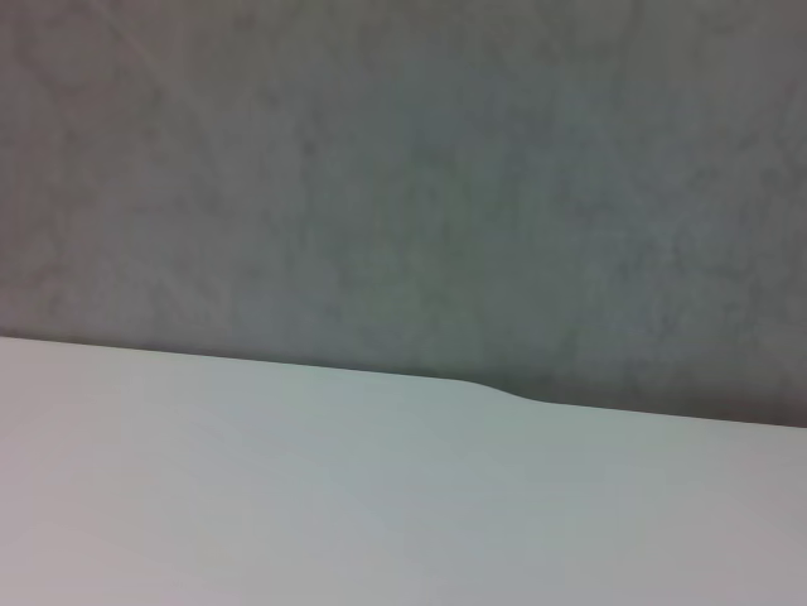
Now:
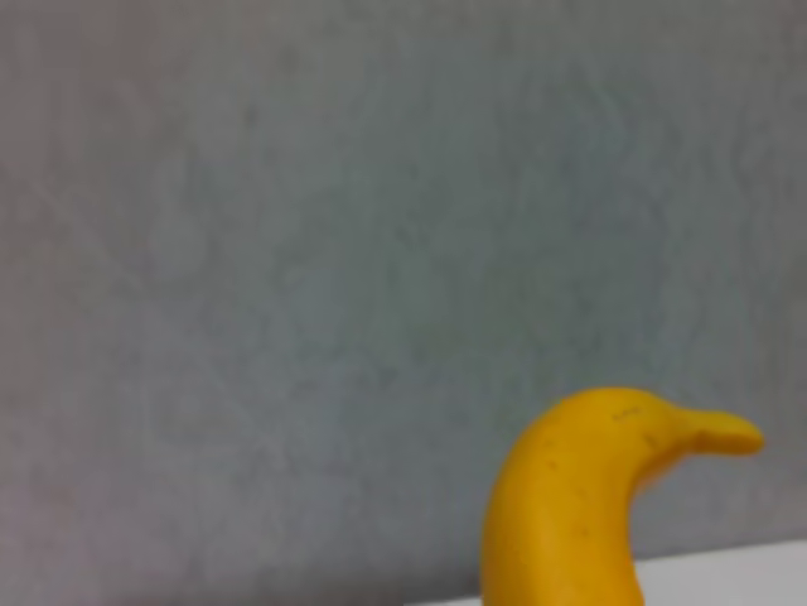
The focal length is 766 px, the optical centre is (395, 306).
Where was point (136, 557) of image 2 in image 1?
[517, 325]
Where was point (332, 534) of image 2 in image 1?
[708, 340]
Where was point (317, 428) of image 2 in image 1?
[711, 224]
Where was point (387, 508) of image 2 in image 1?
[774, 323]
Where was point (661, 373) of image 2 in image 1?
out of view
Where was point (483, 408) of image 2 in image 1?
out of view
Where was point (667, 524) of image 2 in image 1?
out of view
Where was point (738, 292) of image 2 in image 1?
out of view
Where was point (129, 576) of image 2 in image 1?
[508, 341]
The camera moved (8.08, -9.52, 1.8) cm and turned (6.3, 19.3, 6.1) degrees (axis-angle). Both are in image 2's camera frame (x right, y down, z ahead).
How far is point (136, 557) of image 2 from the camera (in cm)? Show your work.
Match in image 1: (517, 325)
Lens distortion: small
Corrected for the turn = (517, 325) rotated by (-6.3, -19.3, -6.1) degrees = (263, 411)
Shift in y = 411 - 557 = -146 px
Pixels from centre = 411 - 306 = 105 px
Depth = (focal length * move down - pixels from centre * move ahead) / shift = (766 * (-9.52) - 105 * 1.8) / (-146) = (-7292.32 - 189) / (-146) = -7481.32 / (-146) = 51.2 cm
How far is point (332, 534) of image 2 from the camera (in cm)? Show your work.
Match in image 1: (708, 340)
Lens distortion: small
Corrected for the turn = (708, 340) rotated by (-6.3, -19.3, -6.1) degrees = (442, 402)
Shift in y = 402 - 534 = -132 px
Pixels from centre = 402 - 306 = 96 px
Depth = (focal length * move down - pixels from centre * move ahead) / shift = (766 * (-9.52) - 96 * 1.8) / (-132) = (-7292.32 - 172.8) / (-132) = -7465.12 / (-132) = 56.6 cm
